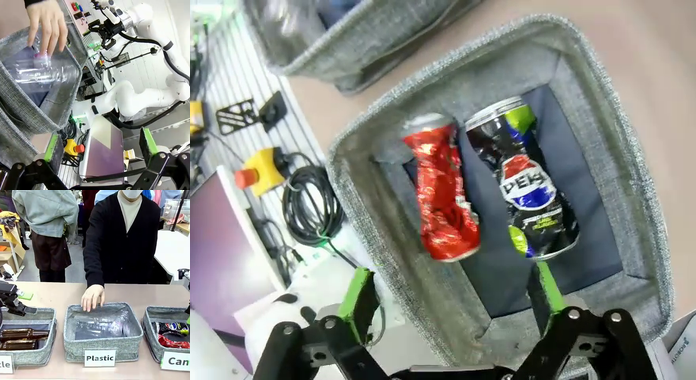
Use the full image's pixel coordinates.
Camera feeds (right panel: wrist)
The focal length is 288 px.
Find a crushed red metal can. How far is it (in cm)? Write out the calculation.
Pixel: (440, 199)
Edges: (428, 114), (455, 260)
Span in the image = √((455 − 428)² + (260 − 114)²) = 148 px
True span ≈ 13.6 cm
Distance = focal length × true span / span in the image = 288 × 13.6 / 148 = 26.5 cm
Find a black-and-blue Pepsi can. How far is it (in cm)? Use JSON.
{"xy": [525, 187], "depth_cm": 21.7}
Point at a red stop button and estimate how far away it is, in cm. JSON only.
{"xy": [247, 176], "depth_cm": 45.2}
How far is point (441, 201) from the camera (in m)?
0.26
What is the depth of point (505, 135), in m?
0.22
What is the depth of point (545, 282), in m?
0.12
